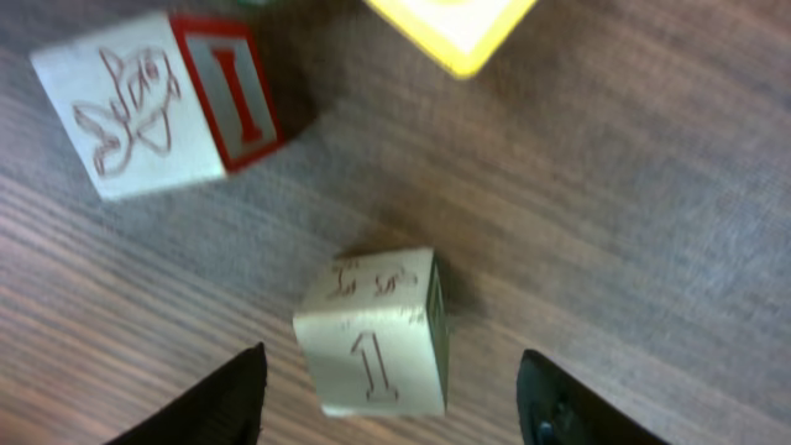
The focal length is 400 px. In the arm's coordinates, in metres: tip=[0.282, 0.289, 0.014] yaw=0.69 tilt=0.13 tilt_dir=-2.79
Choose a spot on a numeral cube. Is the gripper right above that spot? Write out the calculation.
Numeral cube: pixel (372, 334)
Going straight down, the gripper lands at: (390, 368)
Error right in the image ≈ -0.003 m
Error up in the image ≈ 0.014 m
Image right, in the arm's axes = (cos(yaw), sin(yaw)) = (cos(0.69), sin(0.69)) = (0.771, 0.637)
Image up, in the arm's axes = (-sin(yaw), cos(yaw)) = (-0.637, 0.771)
Move = error right × image right + error up × image up = -0.003 × (0.771, 0.637) + 0.014 × (-0.637, 0.771) = (-0.011, 0.009) m
Target = tip + move = (0.282, 0.289) + (-0.011, 0.009) = (0.271, 0.298) m
Distance to move = √((-0.011)² + 0.009²) = 0.014 m
Lined up (within 0.02 m)? 0.014 < 0.02, so yes
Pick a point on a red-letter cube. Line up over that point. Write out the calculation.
Red-letter cube: pixel (155, 99)
Going straight down, the gripper lands at: (390, 368)
Error right in the image ≈ -0.042 m
Error up in the image ≈ 0.061 m
Image right, in the arm's axes = (cos(yaw), sin(yaw)) = (cos(0.69), sin(0.69)) = (0.771, 0.637)
Image up, in the arm's axes = (-sin(yaw), cos(yaw)) = (-0.637, 0.771)
Move = error right × image right + error up × image up = -0.042 × (0.771, 0.637) + 0.061 × (-0.637, 0.771) = (-0.071, 0.020) m
Target = tip + move = (0.282, 0.289) + (-0.071, 0.020) = (0.211, 0.309) m
Distance to move = √((-0.071)² + 0.020²) = 0.074 m
Lined up before moving (within 0.02 m)? 0.074 ≥ 0.02, so no
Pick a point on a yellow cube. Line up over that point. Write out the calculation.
Yellow cube: pixel (451, 26)
Going straight down, the gripper lands at: (390, 368)
Error right in the image ≈ 0.010 m
Error up in the image ≈ 0.072 m
Image right, in the arm's axes = (cos(yaw), sin(yaw)) = (cos(0.69), sin(0.69)) = (0.771, 0.637)
Image up, in the arm's axes = (-sin(yaw), cos(yaw)) = (-0.637, 0.771)
Move = error right × image right + error up × image up = 0.010 × (0.771, 0.637) + 0.072 × (-0.637, 0.771) = (-0.038, 0.062) m
Target = tip + move = (0.282, 0.289) + (-0.038, 0.062) = (0.244, 0.351) m
Distance to move = √((-0.038)² + 0.062²) = 0.073 m
Lined up before moving (within 0.02 m)? 0.073 ≥ 0.02, so no
